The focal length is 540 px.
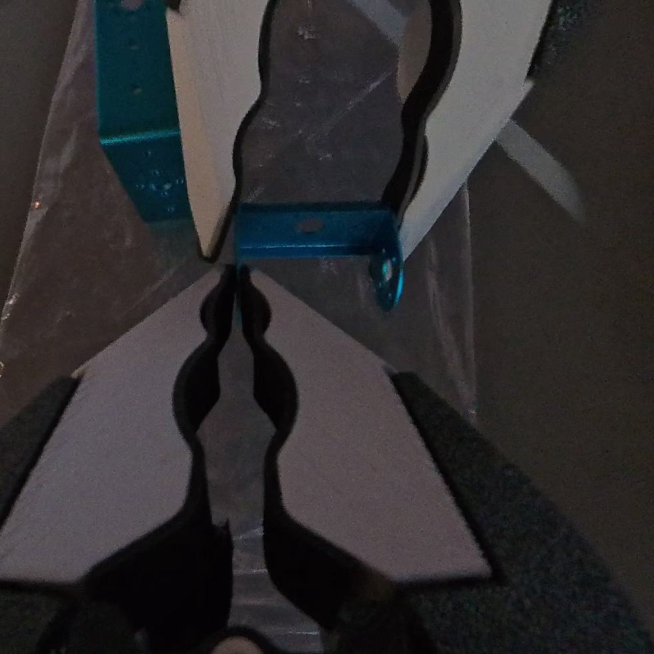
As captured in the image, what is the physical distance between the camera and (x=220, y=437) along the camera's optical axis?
18.4 centimetres

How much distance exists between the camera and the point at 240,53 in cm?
11.9

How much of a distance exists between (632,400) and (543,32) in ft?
0.42

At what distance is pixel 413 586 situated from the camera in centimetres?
6.6

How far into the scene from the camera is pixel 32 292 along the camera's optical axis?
19.3cm

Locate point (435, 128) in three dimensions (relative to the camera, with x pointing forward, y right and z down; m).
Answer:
(0.135, 0.024, -0.048)

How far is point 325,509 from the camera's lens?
7.3cm

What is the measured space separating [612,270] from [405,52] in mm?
109

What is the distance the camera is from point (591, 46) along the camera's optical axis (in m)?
0.24

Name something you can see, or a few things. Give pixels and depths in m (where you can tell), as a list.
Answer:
- small blue U-shaped bracket (315,231): 0.151 m
- clear plastic sheet (83,257)
- longer blue bracket (135,98): 0.156 m

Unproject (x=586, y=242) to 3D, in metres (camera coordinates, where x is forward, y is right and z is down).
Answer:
(0.217, 0.092, -0.031)

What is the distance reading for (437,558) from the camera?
0.07 m

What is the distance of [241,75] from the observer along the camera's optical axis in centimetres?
12.1
